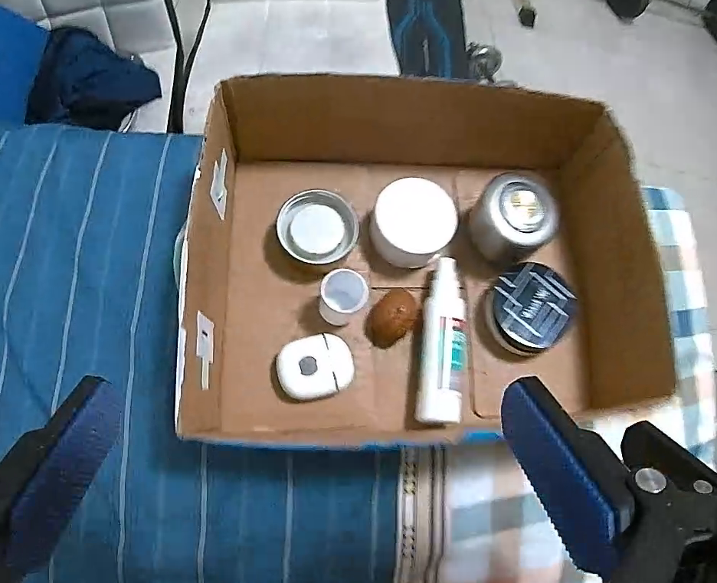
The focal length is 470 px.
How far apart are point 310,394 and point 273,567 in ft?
0.468

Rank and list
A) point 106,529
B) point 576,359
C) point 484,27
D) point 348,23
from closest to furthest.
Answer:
point 106,529 < point 576,359 < point 348,23 < point 484,27

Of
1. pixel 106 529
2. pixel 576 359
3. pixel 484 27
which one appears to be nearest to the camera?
pixel 106 529

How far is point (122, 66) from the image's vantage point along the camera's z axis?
28.52 inches

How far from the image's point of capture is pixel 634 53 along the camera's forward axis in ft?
5.201

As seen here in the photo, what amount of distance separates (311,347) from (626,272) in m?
0.259

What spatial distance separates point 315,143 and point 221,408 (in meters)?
0.231

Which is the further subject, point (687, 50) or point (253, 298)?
point (687, 50)

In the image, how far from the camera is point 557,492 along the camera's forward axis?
9.0cm

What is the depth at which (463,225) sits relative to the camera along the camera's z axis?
0.410 meters

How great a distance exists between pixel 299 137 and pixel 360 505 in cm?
30.1

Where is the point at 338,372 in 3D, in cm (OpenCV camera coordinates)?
(-1.4, 5.9, 33.7)

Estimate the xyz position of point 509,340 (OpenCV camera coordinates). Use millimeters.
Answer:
(121, 41, 363)

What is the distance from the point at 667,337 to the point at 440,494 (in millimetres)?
208

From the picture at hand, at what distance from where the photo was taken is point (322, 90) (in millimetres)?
328

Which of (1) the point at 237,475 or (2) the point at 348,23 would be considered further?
(2) the point at 348,23

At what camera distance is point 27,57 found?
61.8 centimetres

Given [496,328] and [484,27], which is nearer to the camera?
[496,328]

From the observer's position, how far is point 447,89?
0.333 meters

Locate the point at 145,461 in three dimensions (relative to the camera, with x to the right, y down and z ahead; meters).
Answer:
(-0.161, 0.137, 0.324)

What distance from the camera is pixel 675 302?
16.47 inches

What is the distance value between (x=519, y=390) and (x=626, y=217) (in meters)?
0.302

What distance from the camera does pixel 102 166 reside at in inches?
15.33
